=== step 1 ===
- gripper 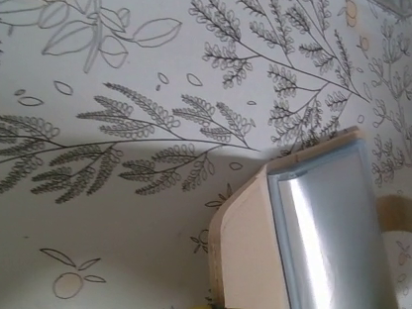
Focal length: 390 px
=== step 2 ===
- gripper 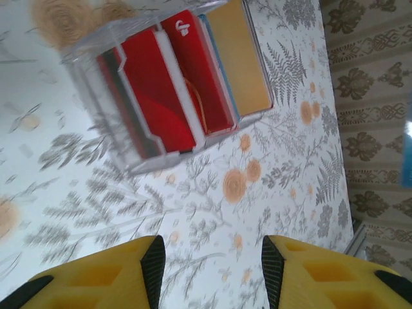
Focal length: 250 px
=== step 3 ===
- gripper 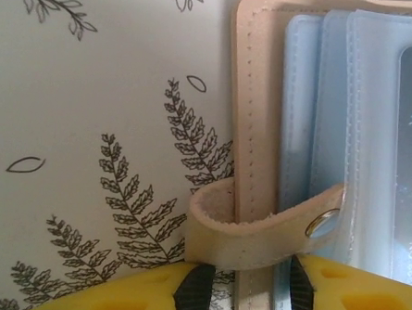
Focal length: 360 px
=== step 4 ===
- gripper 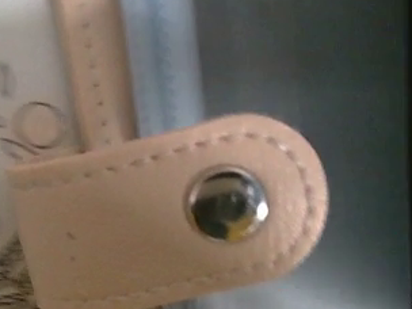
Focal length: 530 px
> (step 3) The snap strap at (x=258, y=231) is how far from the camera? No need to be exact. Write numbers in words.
eighty-one millimetres
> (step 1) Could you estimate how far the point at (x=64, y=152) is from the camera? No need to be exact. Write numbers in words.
one hundred fourteen millimetres
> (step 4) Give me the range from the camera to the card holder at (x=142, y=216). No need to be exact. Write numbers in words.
sixty-eight millimetres
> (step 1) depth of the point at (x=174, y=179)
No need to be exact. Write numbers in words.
one hundred thirty-seven millimetres
